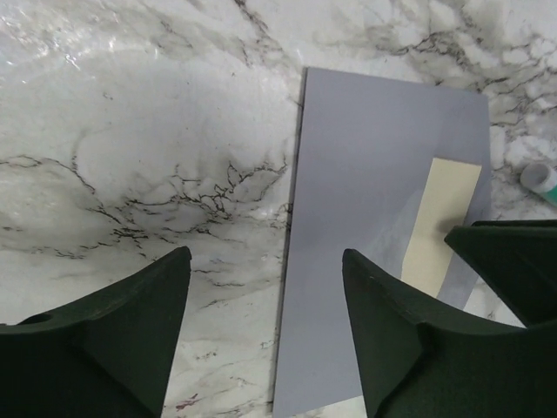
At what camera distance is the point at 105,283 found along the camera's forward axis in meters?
0.16

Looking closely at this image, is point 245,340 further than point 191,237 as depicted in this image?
Yes

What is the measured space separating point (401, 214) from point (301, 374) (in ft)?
0.41

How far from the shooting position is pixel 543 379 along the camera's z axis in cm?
4.0

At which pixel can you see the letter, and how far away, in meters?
(444, 222), 0.233 meters

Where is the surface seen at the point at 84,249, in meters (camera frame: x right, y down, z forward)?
(-0.089, 0.016, 0.152)

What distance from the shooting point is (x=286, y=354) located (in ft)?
0.72

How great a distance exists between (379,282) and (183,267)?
7.7 centimetres

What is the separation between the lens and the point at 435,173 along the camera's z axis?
0.22m

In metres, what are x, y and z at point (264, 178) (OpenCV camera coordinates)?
(-0.009, -0.017, 0.175)

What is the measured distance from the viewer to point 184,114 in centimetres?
15.0

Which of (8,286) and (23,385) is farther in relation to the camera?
(8,286)

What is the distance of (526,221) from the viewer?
211 mm

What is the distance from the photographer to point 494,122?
8.83 inches

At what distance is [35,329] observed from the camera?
63 mm

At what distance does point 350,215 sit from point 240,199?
6.7 centimetres

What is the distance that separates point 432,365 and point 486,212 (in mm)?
227

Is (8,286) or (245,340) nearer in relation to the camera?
(8,286)
